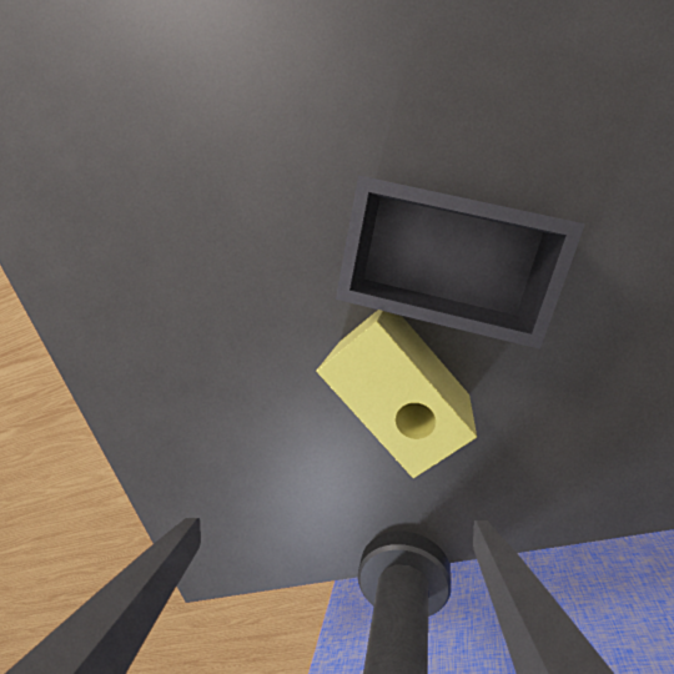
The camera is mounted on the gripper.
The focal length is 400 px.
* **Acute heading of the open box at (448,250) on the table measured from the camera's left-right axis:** 11°
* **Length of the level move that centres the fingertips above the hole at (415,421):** 4 cm
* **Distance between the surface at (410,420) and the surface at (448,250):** 13 cm
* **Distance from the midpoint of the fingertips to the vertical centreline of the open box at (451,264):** 8 cm
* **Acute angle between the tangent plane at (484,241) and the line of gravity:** 90°
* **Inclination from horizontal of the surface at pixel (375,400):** 0°
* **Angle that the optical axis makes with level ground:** 69°
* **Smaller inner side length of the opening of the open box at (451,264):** 6 cm
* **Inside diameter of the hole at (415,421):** 3 cm
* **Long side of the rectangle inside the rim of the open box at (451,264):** 12 cm
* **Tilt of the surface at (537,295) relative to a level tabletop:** 90°
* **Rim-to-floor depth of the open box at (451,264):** 5 cm
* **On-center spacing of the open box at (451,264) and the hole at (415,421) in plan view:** 11 cm
